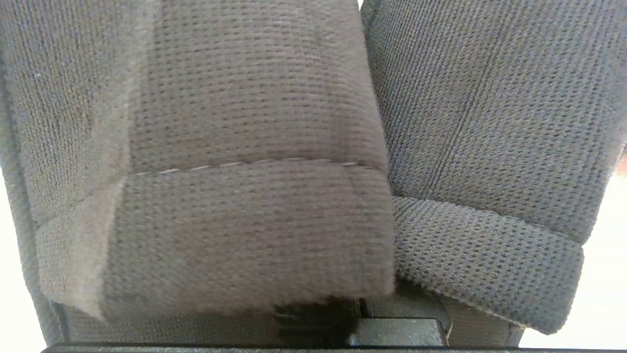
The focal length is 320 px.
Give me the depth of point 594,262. Approximately 85.5 cm.
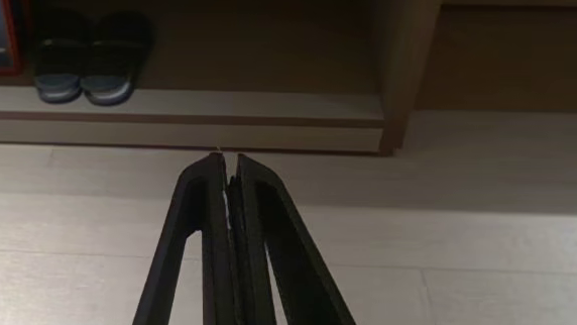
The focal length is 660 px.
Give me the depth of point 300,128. Approximately 113.2 cm.
